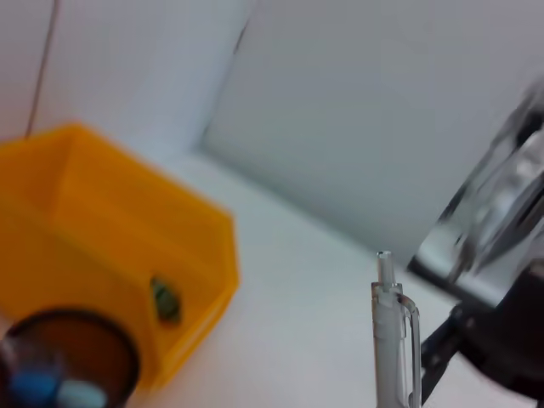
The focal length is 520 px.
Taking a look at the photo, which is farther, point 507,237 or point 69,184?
point 507,237

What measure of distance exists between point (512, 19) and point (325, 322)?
0.442 m

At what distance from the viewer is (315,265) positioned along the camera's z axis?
2.294 feet

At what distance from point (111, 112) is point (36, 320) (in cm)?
29.5

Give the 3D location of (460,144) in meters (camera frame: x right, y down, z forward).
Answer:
(0.273, -0.088, 0.735)

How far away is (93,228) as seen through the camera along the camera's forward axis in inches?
20.67

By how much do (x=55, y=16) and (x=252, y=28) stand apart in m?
0.398

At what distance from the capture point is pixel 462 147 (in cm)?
73.6

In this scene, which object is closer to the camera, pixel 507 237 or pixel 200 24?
pixel 200 24

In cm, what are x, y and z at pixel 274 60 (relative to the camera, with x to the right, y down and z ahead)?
(1.2, -21.6, 77.1)

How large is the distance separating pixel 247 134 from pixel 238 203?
5.36 inches

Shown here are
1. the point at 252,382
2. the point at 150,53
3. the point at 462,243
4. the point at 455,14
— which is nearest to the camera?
the point at 252,382

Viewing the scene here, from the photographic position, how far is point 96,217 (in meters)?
0.521

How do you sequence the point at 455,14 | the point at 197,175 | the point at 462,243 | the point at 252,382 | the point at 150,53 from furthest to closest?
the point at 462,243 → the point at 197,175 → the point at 455,14 → the point at 150,53 → the point at 252,382

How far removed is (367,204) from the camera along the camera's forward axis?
81.1cm

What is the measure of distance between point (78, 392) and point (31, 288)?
0.162 meters

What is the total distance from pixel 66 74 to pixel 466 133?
0.527 m

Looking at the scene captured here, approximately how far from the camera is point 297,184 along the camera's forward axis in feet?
2.746

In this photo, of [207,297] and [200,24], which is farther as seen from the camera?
[200,24]

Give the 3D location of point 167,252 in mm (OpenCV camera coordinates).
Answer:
(-97, 46, 507)

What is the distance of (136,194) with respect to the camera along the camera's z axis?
1.633ft

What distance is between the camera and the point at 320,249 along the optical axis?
0.738m

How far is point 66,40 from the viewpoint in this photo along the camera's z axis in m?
0.436
